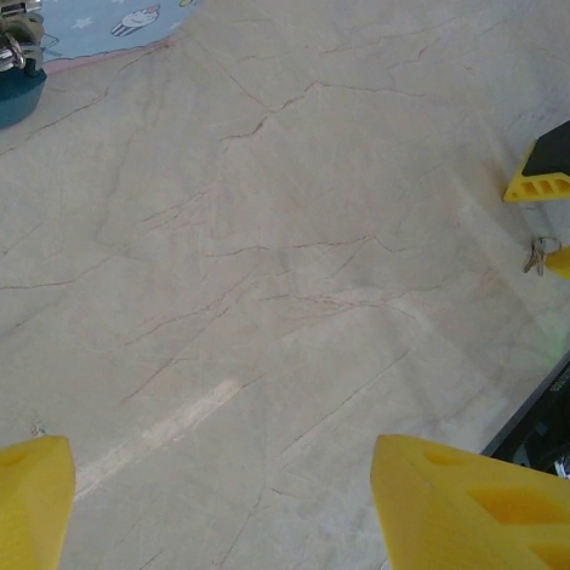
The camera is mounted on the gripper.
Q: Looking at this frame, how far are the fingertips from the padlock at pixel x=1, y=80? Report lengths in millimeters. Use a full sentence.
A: The Euclidean distance from the gripper fingertips to the padlock at pixel x=1, y=80 is 123 millimeters.
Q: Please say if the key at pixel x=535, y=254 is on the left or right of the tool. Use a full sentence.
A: For alignment with the key at pixel x=535, y=254, the direction of travel is right.
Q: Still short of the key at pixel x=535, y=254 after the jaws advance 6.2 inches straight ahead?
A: yes
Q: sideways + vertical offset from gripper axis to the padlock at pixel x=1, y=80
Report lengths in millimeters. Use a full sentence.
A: The in-plane displacement from the gripper axis to the padlock at pixel x=1, y=80 amounts to 65 millimeters left and 64 millimeters up.
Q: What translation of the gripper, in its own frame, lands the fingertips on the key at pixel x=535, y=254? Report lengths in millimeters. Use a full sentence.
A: The hand-frame displacement from the fingertips to the key at pixel x=535, y=254 is 233 millimeters right, 62 millimeters down and 252 millimeters forward.
